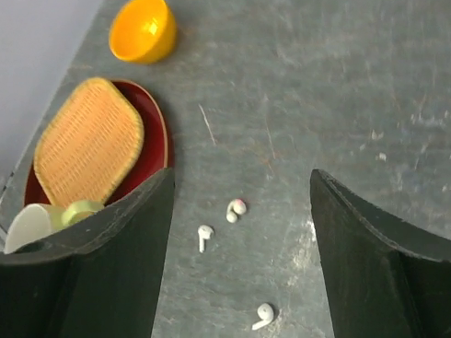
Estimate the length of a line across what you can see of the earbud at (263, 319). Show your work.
Physical span ≈ 2.6 cm
Opposite edges: (261, 328), (268, 304)
Span in the image = √((268 − 261)² + (328 − 304)²) = 25 px
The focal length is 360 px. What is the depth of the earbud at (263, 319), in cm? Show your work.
Distance = focal length × physical span ÷ span in the image = 360 × 2.6 ÷ 25 = 37.4 cm
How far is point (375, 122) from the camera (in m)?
0.388
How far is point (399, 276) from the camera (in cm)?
6.3
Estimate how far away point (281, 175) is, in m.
0.420
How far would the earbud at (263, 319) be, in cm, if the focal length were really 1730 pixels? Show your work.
Distance = focal length × physical span ÷ span in the image = 1730 × 2.6 ÷ 25 = 179.9 cm
